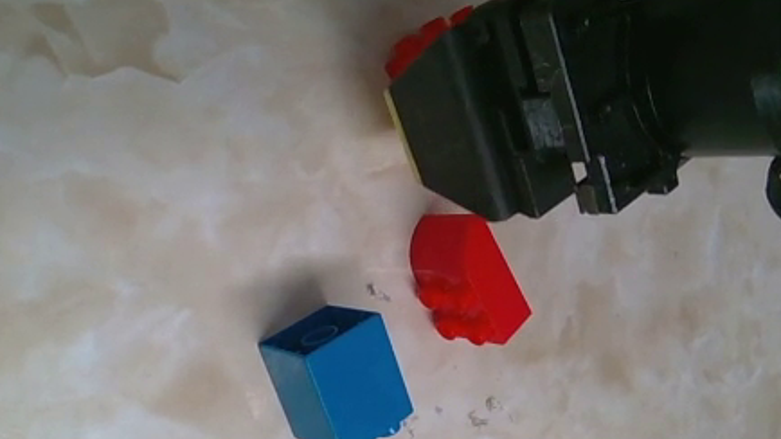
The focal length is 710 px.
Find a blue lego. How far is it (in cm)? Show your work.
Position in the image: (332, 364)
Endpoints: (282, 407), (396, 361)
Size in the image = √((396 - 282)² + (407 - 361)²) = 123 px
Actual size ≈ 4.2 cm
Distance = focal length × actual size / size in the image = 710 × 4.2 / 123 = 24.2 cm
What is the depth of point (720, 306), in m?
0.41
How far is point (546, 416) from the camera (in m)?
0.33
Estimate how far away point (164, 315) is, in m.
0.22
